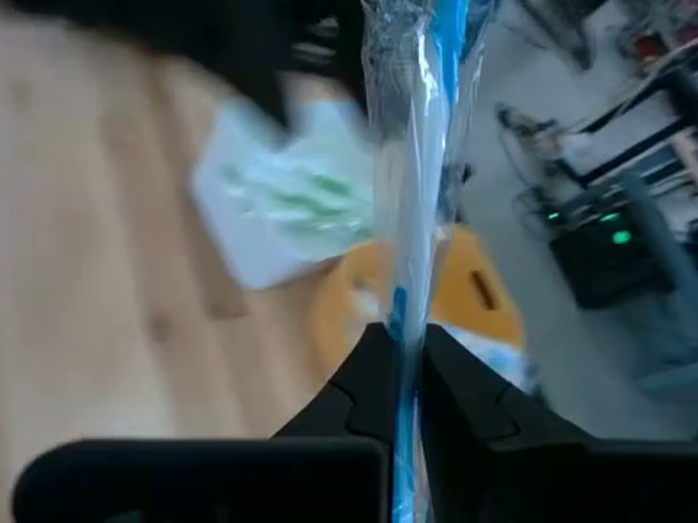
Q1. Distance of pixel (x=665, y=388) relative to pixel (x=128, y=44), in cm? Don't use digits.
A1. Three hundred fifty-five centimetres

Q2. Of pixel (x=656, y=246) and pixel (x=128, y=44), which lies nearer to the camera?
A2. Pixel (x=128, y=44)

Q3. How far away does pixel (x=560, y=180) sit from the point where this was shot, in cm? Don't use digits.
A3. Three hundred fifty-two centimetres

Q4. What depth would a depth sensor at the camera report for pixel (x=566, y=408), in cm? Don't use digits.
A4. Two hundred twenty-five centimetres

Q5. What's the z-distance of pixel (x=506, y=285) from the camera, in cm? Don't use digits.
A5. Two hundred forty-three centimetres

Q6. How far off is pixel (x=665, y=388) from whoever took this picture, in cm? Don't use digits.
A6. Two hundred ninety-seven centimetres

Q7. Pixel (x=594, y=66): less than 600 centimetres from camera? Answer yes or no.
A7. Yes

